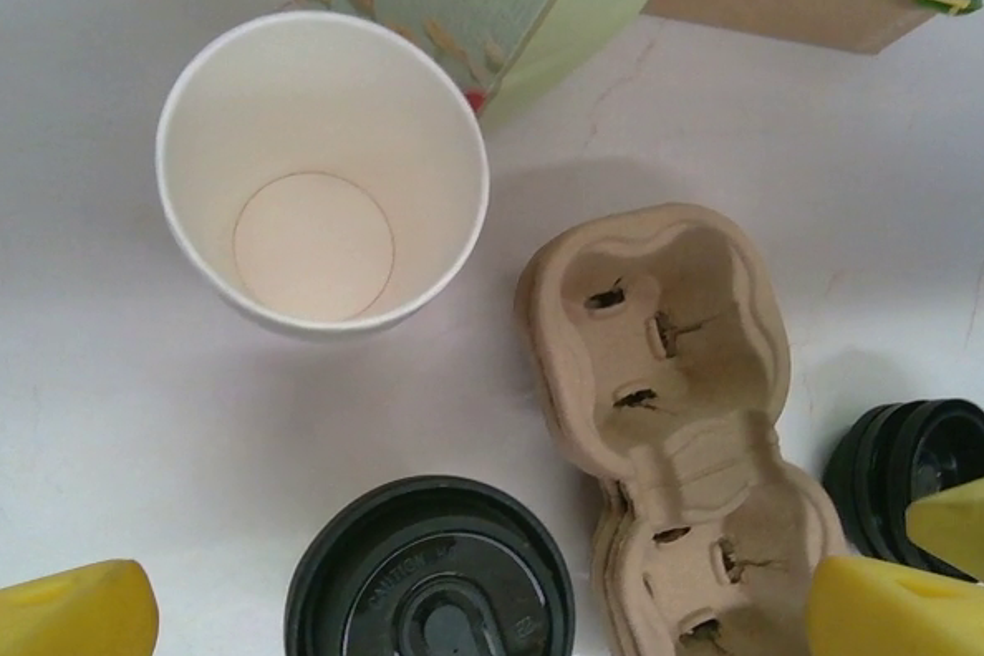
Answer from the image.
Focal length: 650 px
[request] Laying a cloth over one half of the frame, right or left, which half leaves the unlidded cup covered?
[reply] Left
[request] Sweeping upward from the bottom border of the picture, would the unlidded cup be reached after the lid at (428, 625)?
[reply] Yes
